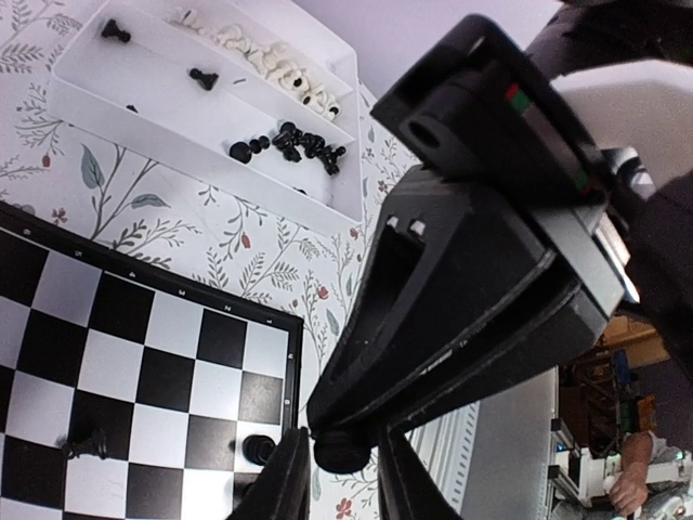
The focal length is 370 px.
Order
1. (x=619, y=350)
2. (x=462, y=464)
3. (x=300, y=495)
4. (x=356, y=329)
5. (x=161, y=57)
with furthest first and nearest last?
(x=619, y=350), (x=462, y=464), (x=161, y=57), (x=356, y=329), (x=300, y=495)

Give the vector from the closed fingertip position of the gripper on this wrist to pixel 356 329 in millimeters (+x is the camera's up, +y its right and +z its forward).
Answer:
(29, 4, 17)

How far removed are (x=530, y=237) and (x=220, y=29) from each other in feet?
1.147

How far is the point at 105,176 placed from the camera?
197mm

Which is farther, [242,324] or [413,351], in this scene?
[242,324]

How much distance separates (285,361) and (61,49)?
0.923 feet

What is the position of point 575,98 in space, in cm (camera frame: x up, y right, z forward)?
(3.3, 4.9, 6.3)

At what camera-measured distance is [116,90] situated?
0.213 metres

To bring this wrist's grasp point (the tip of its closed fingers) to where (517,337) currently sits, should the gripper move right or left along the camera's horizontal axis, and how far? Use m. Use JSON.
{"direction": "right", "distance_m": 0.039}

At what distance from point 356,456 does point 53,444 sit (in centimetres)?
14.8

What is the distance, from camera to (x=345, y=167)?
0.354 metres

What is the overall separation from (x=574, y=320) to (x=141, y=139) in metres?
0.242

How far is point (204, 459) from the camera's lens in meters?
0.174

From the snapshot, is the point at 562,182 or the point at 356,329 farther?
the point at 356,329

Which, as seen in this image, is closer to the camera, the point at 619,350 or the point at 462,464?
the point at 462,464

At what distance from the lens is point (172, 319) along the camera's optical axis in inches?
7.51

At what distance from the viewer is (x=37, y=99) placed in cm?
16.8

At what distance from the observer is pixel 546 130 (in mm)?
65

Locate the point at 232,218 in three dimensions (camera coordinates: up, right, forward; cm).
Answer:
(2.7, -8.2, 26.2)

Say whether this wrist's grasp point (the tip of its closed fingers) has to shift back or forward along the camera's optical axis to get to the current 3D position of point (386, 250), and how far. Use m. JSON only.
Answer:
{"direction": "forward", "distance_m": 0.022}

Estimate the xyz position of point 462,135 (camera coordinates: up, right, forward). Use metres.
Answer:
(0.022, 0.022, 0.063)

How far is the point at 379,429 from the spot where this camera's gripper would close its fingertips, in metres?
0.012

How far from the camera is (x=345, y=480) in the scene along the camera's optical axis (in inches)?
10.10

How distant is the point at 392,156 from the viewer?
476 millimetres

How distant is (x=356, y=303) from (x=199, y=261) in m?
0.155

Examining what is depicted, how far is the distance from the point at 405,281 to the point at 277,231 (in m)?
0.191

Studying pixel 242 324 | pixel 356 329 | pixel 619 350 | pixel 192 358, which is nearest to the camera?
pixel 356 329
